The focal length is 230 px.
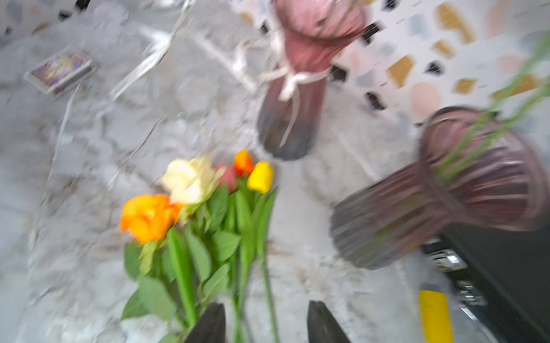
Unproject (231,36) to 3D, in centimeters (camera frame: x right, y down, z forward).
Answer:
(-9.7, -28.0, 52.9)

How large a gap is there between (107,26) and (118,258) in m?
0.460

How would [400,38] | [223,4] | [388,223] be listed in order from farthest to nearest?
[223,4], [400,38], [388,223]

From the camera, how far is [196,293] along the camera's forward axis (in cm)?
27.2

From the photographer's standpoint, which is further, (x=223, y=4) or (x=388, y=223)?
(x=223, y=4)

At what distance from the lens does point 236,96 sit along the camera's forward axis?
452 millimetres

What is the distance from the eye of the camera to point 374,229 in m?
0.269

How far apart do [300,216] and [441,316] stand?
0.720 feet

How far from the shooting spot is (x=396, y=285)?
1.107 feet

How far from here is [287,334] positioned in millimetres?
294

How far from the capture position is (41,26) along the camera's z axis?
1.680 ft

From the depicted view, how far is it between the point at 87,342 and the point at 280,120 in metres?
0.349

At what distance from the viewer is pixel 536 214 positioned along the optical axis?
0.167m

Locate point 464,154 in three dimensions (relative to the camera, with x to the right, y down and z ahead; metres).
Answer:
(0.156, -0.013, 0.200)

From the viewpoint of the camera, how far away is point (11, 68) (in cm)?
42.1

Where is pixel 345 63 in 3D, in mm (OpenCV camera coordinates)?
(143, -205, 493)

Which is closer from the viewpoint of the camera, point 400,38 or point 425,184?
point 425,184

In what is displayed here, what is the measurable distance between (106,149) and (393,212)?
0.422 metres

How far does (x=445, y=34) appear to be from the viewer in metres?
0.363

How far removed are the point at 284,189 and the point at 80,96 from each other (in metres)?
0.395

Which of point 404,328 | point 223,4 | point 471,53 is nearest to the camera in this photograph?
point 404,328

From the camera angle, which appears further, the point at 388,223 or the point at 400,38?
the point at 400,38

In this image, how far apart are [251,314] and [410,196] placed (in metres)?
0.231
